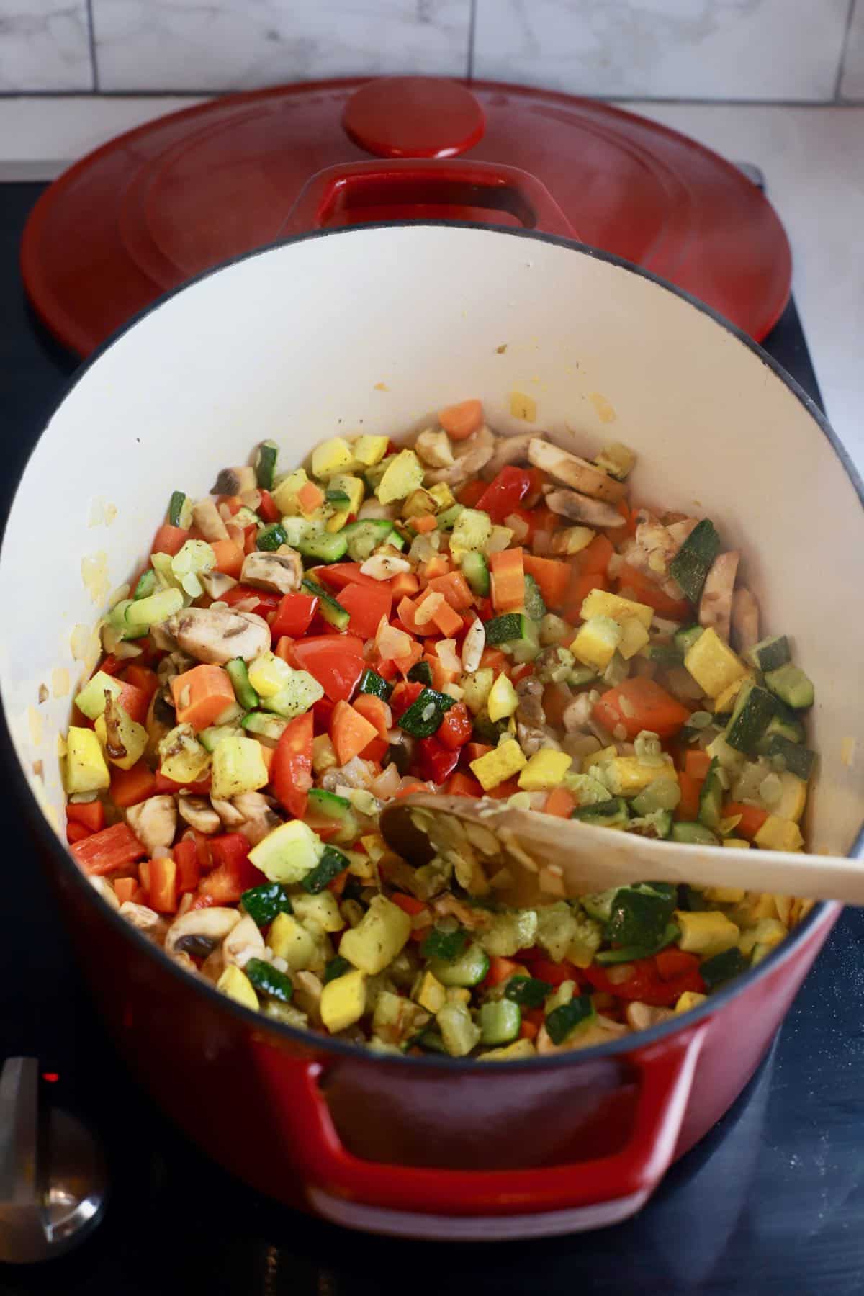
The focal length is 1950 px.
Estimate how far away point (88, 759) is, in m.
0.613
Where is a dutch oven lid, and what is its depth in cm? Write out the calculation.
Position in the image: (328, 123)
Opposite edges: (32, 212), (753, 186)
Size in the image = √((753 − 32)² + (212 − 186)²) = 721 px
True size ≈ 27.6 cm
Depth = focal length × true size ÷ size in the image = 1950 × 27.6 ÷ 721 = 74.6 cm
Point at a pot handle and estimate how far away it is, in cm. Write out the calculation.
Position in the image: (489, 1190)
Opposite edges: (306, 1171), (675, 1143)
Size in the image = √((675 − 306)² + (1171 − 1143)²) = 370 px
True size ≈ 9.0 cm
Depth = focal length × true size ÷ size in the image = 1950 × 9.0 ÷ 370 = 47.4 cm
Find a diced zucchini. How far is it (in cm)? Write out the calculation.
Position in the image: (696, 560)
Opposite edges: (684, 596), (708, 518)
Size in the image = √((708 − 684)² + (596 − 518)²) = 82 px
True size ≈ 2.8 cm
Depth = focal length × true size ÷ size in the image = 1950 × 2.8 ÷ 82 = 66.6 cm
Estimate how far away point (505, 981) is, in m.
0.571
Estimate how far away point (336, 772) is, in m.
0.631
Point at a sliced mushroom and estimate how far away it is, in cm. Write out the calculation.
Position in the image: (218, 634)
Opposite edges: (162, 628), (268, 639)
Size in the image = √((268 − 162)² + (639 − 628)²) = 107 px
True size ≈ 3.5 cm
Depth = focal length × true size ÷ size in the image = 1950 × 3.5 ÷ 107 = 63.8 cm
